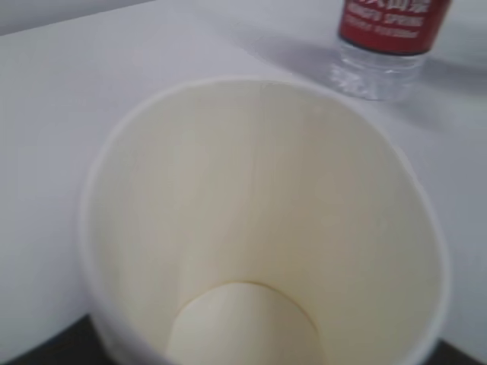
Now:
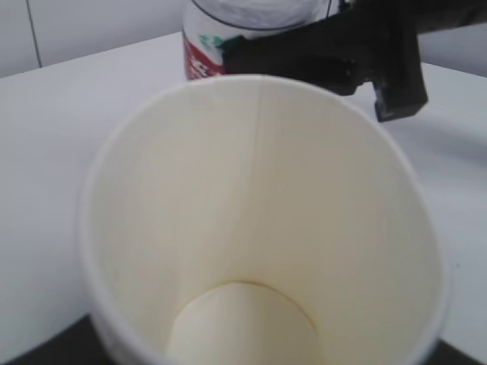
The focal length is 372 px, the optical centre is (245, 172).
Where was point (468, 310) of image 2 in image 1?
out of view
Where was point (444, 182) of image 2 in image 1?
out of view
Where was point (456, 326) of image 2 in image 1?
out of view
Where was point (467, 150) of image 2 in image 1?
out of view
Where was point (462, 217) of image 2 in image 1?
out of view
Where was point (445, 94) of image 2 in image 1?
out of view
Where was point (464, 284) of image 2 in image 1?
out of view
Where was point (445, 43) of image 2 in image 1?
out of view
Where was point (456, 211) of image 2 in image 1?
out of view
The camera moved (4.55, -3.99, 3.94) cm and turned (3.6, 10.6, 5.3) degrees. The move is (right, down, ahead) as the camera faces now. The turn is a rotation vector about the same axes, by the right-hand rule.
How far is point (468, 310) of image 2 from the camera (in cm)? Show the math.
Same point in image 1: out of view, so can't triangulate
Depth ≈ 25.4 cm
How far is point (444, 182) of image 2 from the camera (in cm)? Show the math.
Same point in image 1: out of view, so can't triangulate
Depth ≈ 39.5 cm
